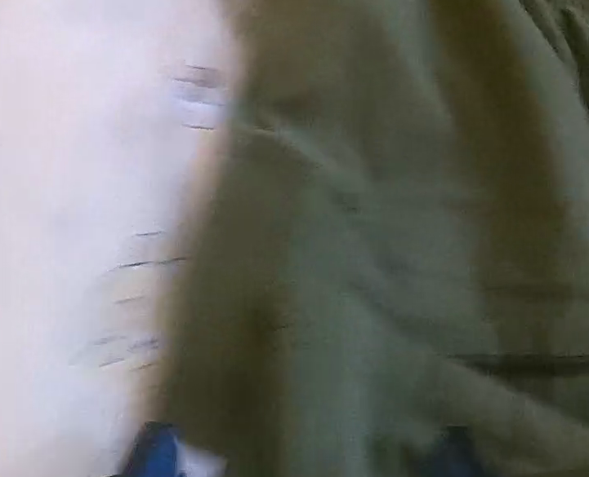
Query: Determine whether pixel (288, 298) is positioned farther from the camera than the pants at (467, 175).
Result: nope
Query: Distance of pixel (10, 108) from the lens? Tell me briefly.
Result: Close to 16.1 centimeters.
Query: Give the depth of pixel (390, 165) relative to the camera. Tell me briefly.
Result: Roughly 17.2 centimeters.
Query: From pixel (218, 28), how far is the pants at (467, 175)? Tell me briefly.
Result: 12.0 centimeters
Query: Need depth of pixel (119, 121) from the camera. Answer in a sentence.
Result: It's 17.4 centimeters away.
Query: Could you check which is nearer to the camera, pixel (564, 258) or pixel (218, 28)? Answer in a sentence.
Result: Pixel (564, 258) is nearer the lens.
